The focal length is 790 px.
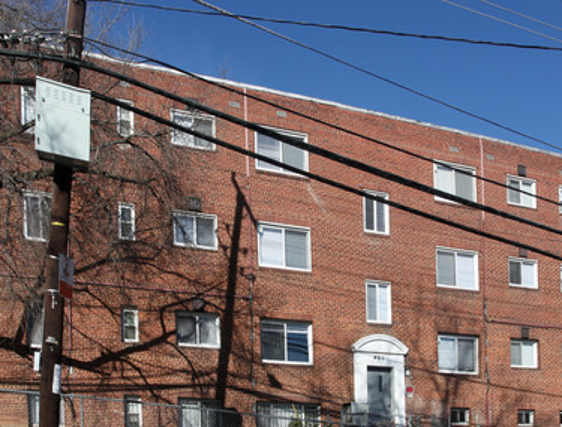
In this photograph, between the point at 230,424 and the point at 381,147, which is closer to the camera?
the point at 230,424

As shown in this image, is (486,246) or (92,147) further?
(486,246)

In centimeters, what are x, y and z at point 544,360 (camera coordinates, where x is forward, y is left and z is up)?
(2673, -918, -510)

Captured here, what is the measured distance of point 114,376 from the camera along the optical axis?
66.4 ft

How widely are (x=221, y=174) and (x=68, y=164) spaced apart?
10721 mm

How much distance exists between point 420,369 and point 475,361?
92.1 inches

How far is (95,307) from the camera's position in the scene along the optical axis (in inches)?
799

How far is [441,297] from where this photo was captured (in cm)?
2529

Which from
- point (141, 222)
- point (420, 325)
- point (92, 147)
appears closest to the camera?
point (92, 147)

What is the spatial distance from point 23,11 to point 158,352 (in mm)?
9260

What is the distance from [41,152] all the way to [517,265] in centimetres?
1987

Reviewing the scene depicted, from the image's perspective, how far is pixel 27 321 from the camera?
63.1 ft

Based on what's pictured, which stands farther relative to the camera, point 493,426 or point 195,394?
point 493,426

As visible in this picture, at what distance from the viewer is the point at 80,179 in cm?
1723

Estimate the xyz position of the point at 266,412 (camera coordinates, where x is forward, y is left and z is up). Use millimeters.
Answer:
(21908, 423, -5621)

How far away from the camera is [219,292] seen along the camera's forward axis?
2180 cm

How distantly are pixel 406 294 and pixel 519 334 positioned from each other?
4799 mm

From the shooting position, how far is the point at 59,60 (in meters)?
10.9

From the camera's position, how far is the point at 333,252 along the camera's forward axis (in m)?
23.7

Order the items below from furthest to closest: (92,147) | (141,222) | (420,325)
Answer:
1. (420,325)
2. (141,222)
3. (92,147)

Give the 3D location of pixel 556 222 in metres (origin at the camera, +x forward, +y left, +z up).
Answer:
(28.22, -10.03, -0.32)

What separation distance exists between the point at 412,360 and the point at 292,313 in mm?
4421

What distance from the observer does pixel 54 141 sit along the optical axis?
11556 mm
